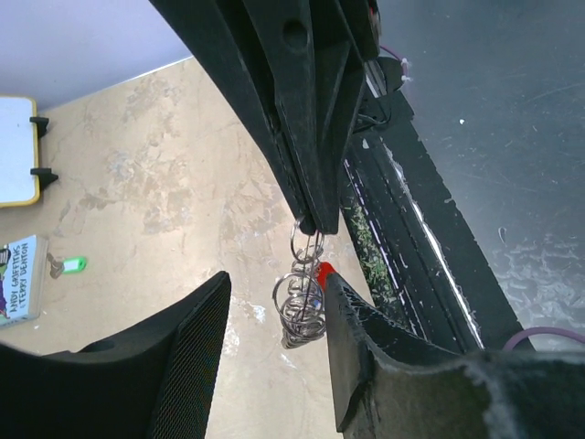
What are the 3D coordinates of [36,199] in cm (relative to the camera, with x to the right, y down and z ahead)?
(-44.3, -3.9, 59.6)

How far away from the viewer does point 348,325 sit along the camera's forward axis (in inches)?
3.69

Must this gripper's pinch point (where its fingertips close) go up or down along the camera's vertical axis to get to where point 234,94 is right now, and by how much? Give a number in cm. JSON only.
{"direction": "up", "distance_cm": 7.0}

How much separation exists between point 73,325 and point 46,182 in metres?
0.290

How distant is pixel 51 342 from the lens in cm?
49.4

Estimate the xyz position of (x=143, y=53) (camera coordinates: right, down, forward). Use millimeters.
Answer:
(-329, -363, 755)

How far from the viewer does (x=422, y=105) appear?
1.771 ft

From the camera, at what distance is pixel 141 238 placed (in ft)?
1.787

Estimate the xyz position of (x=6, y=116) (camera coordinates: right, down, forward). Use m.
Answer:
(-0.561, -0.205, 0.680)

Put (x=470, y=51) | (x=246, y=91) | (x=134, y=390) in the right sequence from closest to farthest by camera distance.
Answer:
(x=134, y=390)
(x=246, y=91)
(x=470, y=51)

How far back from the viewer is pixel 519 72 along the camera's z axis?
0.529 m

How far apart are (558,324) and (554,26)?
472mm

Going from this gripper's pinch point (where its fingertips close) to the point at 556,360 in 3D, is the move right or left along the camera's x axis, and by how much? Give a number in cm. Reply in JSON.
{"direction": "right", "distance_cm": 3.4}

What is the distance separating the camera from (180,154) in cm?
60.9

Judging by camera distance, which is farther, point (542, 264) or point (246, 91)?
point (542, 264)

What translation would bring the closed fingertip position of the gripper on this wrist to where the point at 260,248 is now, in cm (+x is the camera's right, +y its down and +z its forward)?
(-4.2, 1.1, 34.7)

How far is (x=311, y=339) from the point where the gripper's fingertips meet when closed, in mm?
42

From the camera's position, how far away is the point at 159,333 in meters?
0.083

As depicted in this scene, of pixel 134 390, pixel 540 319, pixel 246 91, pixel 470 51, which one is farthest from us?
pixel 470 51

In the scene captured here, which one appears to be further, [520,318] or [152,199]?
[152,199]

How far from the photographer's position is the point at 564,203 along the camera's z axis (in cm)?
42.9

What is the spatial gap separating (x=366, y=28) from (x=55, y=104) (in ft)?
2.931

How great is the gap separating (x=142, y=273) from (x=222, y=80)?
45.8cm

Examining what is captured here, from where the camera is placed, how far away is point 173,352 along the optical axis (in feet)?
0.253

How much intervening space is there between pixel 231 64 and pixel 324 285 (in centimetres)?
9.6

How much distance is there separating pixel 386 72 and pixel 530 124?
0.229 metres

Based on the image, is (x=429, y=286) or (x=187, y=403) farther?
(x=429, y=286)
